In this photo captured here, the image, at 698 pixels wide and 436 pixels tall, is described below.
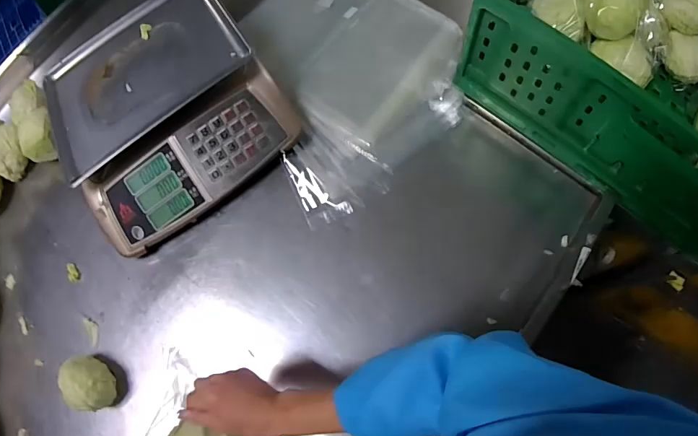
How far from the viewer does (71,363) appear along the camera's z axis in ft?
1.780

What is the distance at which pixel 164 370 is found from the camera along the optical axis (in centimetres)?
59.2

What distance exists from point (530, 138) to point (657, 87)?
29.5cm

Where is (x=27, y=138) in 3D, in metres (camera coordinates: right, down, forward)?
(-0.573, -0.100, 0.628)

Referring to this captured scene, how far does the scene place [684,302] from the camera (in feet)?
4.191

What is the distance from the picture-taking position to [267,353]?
588mm

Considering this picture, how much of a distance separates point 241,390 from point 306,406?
6.8 centimetres

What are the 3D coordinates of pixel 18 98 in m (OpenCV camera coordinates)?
(-0.655, -0.183, 0.667)

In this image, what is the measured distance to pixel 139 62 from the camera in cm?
60.4

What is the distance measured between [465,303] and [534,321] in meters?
0.097

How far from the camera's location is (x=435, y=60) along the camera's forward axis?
672mm

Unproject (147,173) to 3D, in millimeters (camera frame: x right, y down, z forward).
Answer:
(-293, -51, 597)

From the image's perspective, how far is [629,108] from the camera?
0.442m

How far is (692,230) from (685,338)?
1.113 m

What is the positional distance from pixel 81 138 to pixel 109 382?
0.359 metres

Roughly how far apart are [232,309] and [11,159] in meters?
0.519

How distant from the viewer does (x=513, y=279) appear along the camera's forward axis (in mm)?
584

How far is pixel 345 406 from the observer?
374 millimetres
